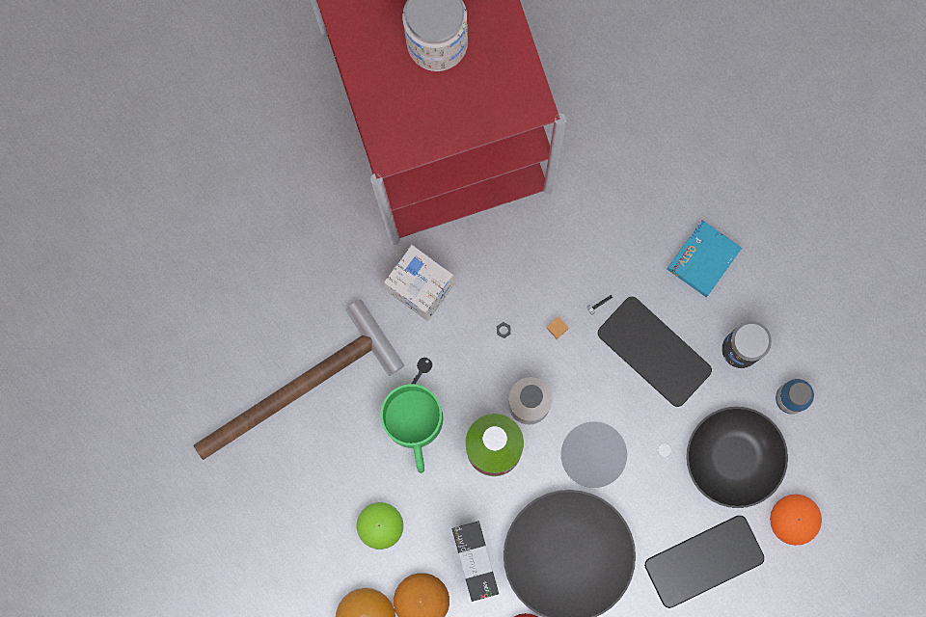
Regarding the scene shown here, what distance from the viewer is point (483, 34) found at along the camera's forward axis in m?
2.700

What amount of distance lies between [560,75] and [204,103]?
1.645 feet

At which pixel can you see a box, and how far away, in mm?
(420, 282), 3082 mm

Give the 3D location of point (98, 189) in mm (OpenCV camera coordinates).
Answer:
(-508, -166, 3221)

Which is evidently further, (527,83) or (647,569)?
(647,569)

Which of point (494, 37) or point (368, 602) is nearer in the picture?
point (494, 37)

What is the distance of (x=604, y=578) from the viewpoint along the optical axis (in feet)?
10.326

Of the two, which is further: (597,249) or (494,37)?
(597,249)

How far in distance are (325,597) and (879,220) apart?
92.6 centimetres

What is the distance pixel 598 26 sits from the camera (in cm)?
323.8

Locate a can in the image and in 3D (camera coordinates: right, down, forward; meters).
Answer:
(747, 344), at (0.376, 0.048, 3.054)

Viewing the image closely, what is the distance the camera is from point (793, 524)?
3100 millimetres

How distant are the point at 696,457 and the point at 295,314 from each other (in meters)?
0.587

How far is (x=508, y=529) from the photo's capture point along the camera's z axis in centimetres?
316.6

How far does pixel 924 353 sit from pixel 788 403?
0.729 feet

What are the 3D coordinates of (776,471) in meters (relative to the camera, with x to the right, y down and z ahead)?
(0.428, 0.223, 3.151)

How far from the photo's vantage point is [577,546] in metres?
3.158

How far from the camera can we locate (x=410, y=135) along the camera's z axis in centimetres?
268.9

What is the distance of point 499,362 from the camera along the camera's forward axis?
3.190 m
